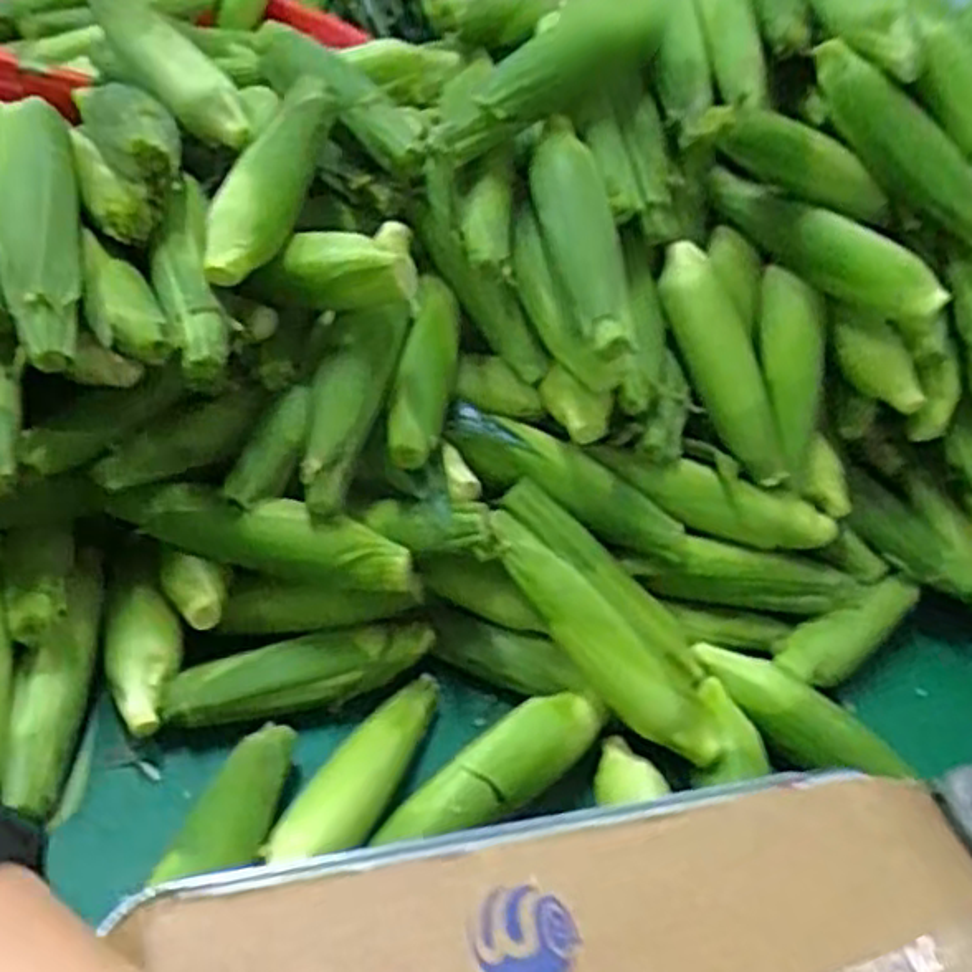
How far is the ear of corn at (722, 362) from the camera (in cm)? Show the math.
Opposite edges: (674, 242), (771, 485)
Actual size ≈ 22.2 cm
Size in pixels = √((771 - 674)² + (485 - 242)²) = 262 px
Focal length ≈ 980 px
Depth = focal length × actual size / size in pixels = 980 × 22.2 / 262 = 83.0 cm
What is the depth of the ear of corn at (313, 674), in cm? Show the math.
Opposite edges: (161, 704), (432, 646)
Actual size ≈ 21.4 cm
Size in pixels = √((432 - 161)² + (704 - 646)²) = 277 px
Depth = focal length × actual size / size in pixels = 980 × 21.4 / 277 = 75.7 cm
